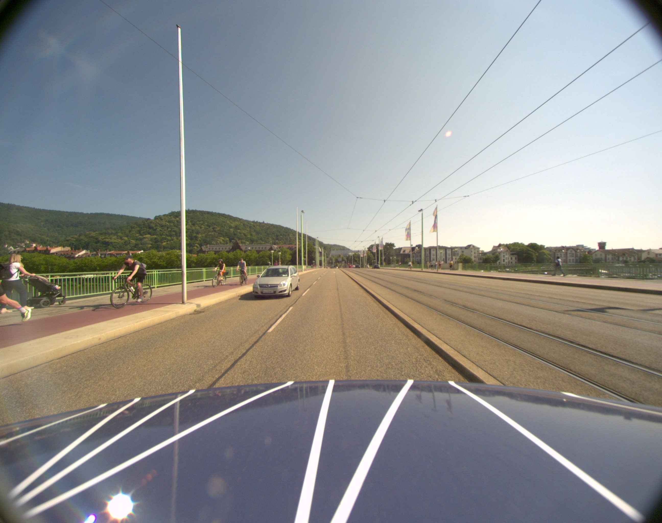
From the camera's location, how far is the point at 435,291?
38.4 feet

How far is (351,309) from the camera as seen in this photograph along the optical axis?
8138 mm

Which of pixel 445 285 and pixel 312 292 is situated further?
pixel 445 285

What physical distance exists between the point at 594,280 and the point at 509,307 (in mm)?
15290

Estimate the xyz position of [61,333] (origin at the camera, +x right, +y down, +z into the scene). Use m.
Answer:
(-6.16, 1.57, 5.29)

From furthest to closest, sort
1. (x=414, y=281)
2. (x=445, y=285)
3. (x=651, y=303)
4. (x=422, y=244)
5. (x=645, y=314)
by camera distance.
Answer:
(x=422, y=244), (x=414, y=281), (x=445, y=285), (x=651, y=303), (x=645, y=314)

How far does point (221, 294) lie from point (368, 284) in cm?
900

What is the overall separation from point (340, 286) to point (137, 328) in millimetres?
11226

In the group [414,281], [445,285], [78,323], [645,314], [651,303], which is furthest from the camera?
[414,281]

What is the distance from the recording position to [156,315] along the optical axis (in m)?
7.15

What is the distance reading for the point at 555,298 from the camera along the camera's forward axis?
993 cm

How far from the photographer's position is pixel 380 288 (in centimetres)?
1363

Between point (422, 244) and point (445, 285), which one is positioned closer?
point (445, 285)

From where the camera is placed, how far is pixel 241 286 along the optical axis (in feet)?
48.6

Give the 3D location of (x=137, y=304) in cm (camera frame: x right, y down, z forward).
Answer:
(-671, 137, 799)

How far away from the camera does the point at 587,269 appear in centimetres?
1837

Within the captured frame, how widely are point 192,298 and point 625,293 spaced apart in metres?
21.0

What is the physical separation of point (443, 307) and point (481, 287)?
8.49 metres

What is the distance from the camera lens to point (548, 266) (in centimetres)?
2177

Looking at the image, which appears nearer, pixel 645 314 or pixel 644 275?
pixel 645 314

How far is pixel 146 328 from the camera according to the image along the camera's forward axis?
5.99m

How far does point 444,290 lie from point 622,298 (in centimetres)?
686

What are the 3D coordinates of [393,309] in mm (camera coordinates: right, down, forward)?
(1952, 1460, 7447)
